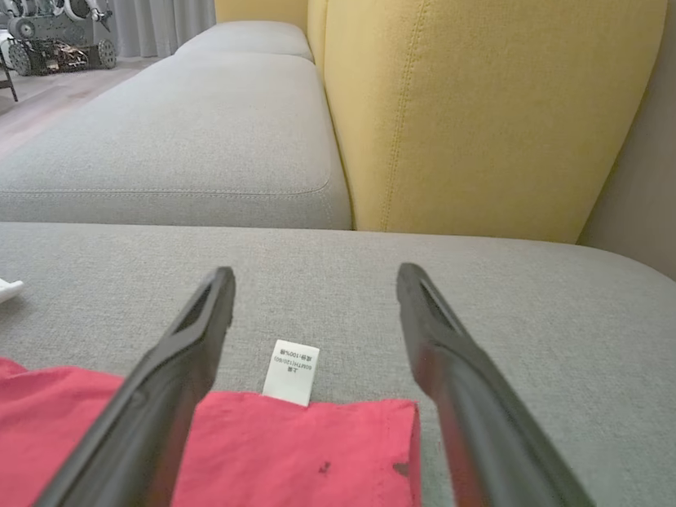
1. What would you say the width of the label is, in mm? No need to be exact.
28
